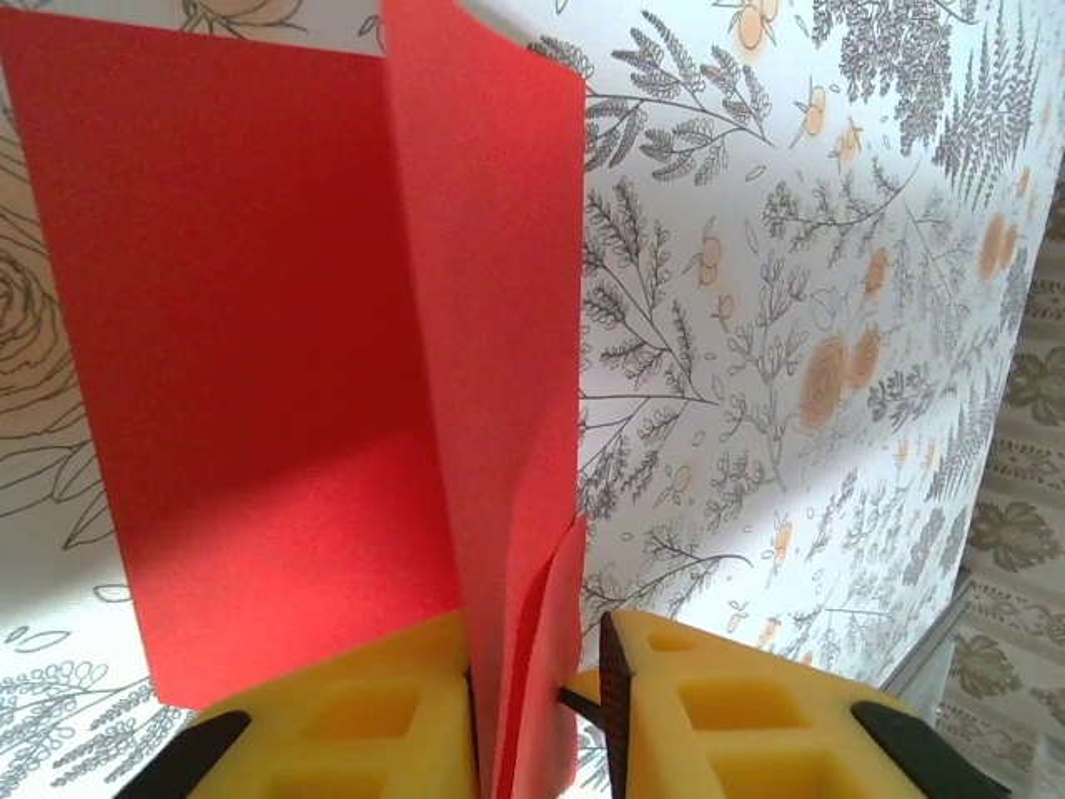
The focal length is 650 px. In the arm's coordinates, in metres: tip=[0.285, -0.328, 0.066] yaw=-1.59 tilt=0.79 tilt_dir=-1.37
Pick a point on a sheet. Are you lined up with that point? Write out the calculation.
Sheet: pixel (250, 333)
Going straight down, the gripper lands at: (395, 539)
Offset right in the picture ≈ -0.020 m
Offset up in the picture ≈ 0.042 m
Picture right, in the arm's axes = (cos(yaw), sin(yaw)) = (cos(-1.59), sin(-1.59)) = (-0.019, -1.000)
Picture up, in the arm's axes = (-sin(yaw), cos(yaw)) = (1.000, -0.019)
Move = offset right * picture right + offset up * picture up = -0.020 * (-0.019, -1.000) + 0.042 * (1.000, -0.019) = (0.042, 0.019) m
New position = tip + move = (0.285, -0.328) + (0.042, 0.019) = (0.327, -0.309) m
Distance to move = sqrt(0.042^2 + 0.019^2) = 0.046 m
Lined up (within 0.02 m)? 0.046 >= 0.02, so no
